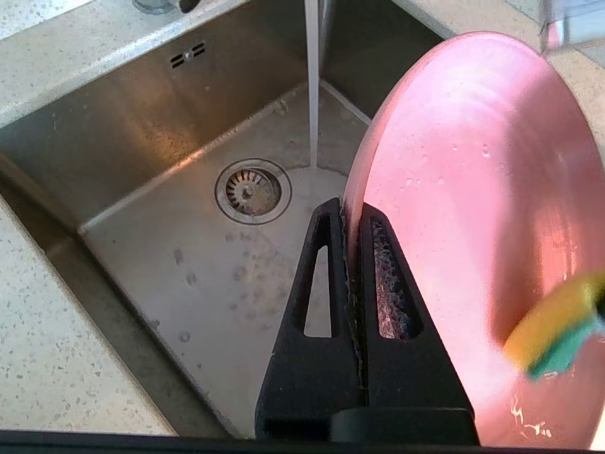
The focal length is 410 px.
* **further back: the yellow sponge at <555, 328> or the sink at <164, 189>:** the sink
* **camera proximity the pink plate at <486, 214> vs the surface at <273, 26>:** the pink plate at <486, 214>
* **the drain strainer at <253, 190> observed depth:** 24.4 inches
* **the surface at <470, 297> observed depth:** 8.2 inches
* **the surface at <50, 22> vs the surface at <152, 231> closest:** the surface at <50, 22>
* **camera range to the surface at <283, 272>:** 22.4 inches
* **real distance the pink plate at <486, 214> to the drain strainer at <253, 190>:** 17.3 inches
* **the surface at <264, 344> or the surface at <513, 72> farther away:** the surface at <264, 344>
